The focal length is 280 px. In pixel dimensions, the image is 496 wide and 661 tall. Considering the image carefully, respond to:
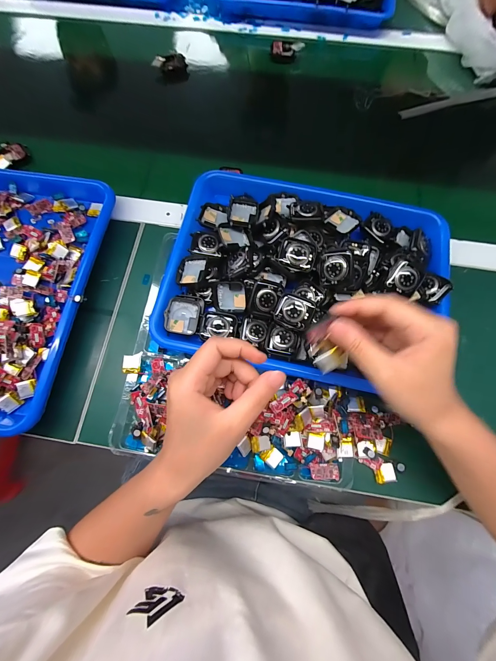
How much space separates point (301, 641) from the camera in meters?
0.20

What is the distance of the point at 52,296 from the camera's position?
35.2 cm

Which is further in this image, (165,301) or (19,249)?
(19,249)

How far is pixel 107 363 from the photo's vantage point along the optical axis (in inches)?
13.72

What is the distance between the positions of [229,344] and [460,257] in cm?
42.5

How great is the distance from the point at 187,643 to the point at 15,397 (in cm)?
29.7

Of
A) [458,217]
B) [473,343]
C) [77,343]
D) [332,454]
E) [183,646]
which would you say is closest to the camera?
[183,646]

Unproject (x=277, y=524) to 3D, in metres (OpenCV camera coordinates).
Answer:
(0.035, 0.225, 0.322)

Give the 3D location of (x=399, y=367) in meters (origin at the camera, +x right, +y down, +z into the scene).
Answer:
(0.112, 0.027, 0.207)

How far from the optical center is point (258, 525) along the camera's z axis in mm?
313

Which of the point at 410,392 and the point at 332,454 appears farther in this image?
the point at 332,454

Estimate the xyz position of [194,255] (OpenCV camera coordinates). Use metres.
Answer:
(-0.065, -0.092, 0.340)

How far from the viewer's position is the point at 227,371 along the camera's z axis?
0.732 ft

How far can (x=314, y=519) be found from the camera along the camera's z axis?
389 mm

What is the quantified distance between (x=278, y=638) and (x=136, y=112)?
1.85 meters

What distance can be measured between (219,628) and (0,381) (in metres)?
0.33

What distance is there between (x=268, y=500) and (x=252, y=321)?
308 millimetres

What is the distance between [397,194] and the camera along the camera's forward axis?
1.11 metres

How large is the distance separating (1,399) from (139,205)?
30.6 centimetres

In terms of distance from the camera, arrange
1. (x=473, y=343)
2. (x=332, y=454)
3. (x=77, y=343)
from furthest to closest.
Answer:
1. (x=473, y=343)
2. (x=77, y=343)
3. (x=332, y=454)

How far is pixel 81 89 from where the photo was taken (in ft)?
3.84

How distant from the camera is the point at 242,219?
34.5 cm

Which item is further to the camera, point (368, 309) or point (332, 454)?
point (332, 454)
